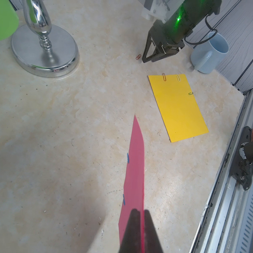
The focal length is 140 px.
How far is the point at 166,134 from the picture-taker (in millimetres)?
389

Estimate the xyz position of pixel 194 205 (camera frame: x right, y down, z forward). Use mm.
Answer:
(172, 186, 336)

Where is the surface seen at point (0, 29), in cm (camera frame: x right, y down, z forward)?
(-18.2, -13.1, 22.7)

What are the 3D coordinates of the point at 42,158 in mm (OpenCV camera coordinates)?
(-170, 62, 298)

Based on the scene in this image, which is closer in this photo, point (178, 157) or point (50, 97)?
point (50, 97)

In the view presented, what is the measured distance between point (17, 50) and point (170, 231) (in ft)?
1.700

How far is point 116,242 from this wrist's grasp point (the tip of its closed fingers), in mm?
242

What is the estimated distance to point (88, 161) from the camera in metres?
0.315

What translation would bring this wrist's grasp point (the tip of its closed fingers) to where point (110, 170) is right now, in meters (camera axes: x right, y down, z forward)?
(-0.043, 0.039, 0.226)

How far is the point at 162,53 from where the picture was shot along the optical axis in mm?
383

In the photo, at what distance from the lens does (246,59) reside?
1.807 feet

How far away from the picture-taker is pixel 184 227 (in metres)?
0.312

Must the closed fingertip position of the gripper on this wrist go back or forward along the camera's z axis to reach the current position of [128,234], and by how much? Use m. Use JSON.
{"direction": "back", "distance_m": 0.024}

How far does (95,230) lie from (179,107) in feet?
1.222

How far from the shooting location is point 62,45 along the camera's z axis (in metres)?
0.384

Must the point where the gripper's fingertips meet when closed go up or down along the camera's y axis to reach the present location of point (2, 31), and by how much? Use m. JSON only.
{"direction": "up", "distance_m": 0.186}

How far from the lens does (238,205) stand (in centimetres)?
36.2

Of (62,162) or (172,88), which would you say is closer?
(62,162)

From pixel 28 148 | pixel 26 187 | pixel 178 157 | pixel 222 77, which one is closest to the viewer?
pixel 26 187

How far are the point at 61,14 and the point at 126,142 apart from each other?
1.337 feet

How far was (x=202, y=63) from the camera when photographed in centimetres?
48.1

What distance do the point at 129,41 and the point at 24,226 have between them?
20.49 inches

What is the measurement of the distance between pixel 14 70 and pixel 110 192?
341mm

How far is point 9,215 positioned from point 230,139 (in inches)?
23.14

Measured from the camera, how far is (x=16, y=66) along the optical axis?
35.7 cm

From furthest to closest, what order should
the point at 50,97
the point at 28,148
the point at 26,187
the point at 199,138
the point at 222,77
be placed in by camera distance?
the point at 222,77 → the point at 199,138 → the point at 50,97 → the point at 28,148 → the point at 26,187

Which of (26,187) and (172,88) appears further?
(172,88)
